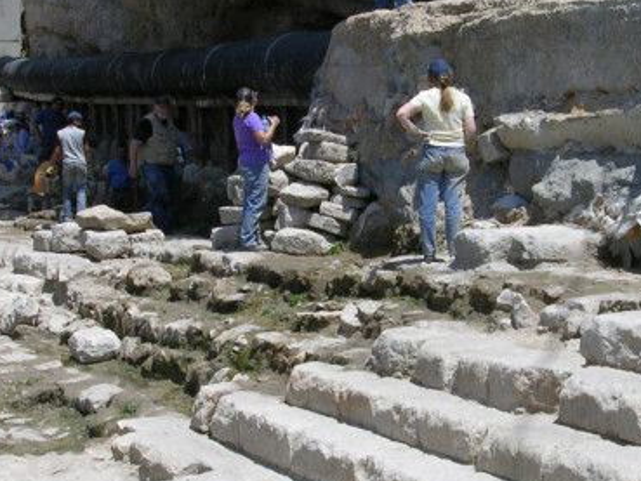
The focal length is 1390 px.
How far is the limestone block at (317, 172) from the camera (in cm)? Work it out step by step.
Endpoints: (285, 168), (335, 178)
Real size: about 34.8 cm
Apparent size = sqrt((335 - 285)^2 + (178 - 168)^2) = 51 px
Distance from the camera = focal length * real size / apparent size = 1390 * 34.8 / 51 = 948.5 cm
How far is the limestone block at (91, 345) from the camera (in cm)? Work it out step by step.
Endpoints: (67, 344), (121, 344)
Real size: about 33.2 cm
Apparent size = 121 - 67 = 54 px
Distance from the camera = focal length * real size / apparent size = 1390 * 33.2 / 54 = 854.6 cm
